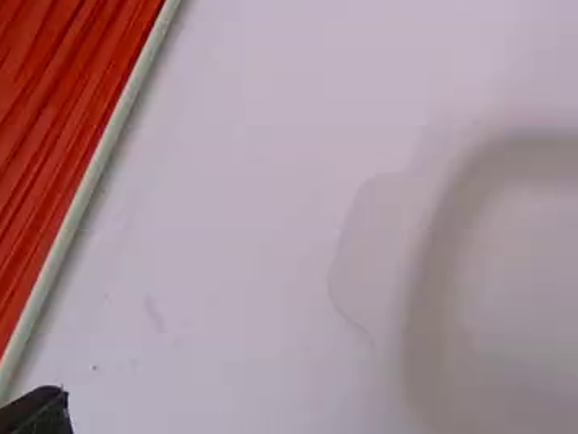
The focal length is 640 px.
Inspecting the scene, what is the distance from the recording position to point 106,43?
32.9cm

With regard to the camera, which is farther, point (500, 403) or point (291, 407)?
point (291, 407)

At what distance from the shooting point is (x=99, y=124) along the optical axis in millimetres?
318

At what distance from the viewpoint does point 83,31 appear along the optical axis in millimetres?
335

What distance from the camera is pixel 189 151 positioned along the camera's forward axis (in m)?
0.31

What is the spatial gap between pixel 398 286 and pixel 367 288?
0.44 inches

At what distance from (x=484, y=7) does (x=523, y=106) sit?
0.06m

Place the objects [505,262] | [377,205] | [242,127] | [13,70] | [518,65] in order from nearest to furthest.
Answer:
[377,205], [505,262], [518,65], [242,127], [13,70]

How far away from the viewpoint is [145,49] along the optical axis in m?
0.32

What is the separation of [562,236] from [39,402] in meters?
0.22

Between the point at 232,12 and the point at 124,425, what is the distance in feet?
0.66

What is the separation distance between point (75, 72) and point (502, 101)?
0.21m

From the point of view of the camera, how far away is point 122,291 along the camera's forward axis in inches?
11.76

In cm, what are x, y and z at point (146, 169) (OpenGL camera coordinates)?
(-6.6, 2.3, -31.3)

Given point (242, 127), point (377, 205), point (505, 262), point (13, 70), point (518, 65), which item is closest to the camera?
point (377, 205)

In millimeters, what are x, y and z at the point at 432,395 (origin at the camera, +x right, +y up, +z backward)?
(56, -69, -244)

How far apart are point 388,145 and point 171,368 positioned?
135mm

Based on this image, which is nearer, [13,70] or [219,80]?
[219,80]

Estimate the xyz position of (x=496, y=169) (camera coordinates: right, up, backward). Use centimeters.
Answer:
(8.4, 1.9, -25.1)

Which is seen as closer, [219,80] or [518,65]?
[518,65]

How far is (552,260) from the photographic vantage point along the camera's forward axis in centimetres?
25.2

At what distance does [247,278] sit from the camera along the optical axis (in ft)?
0.94

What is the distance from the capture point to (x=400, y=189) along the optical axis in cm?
23.5
